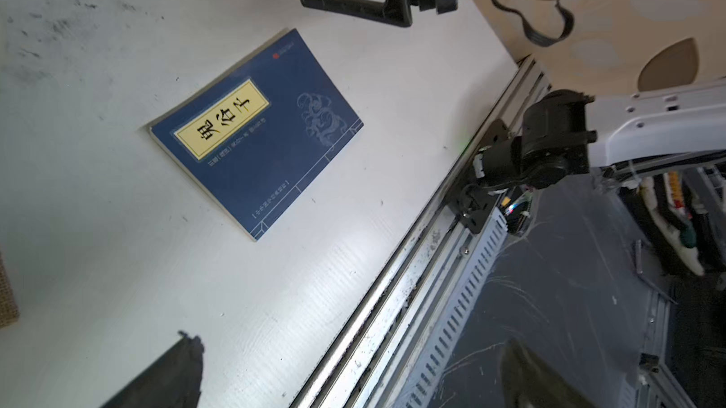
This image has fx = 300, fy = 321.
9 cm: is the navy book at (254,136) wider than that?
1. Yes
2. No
1.
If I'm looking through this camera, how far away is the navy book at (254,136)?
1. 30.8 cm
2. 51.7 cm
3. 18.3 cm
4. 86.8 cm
1.
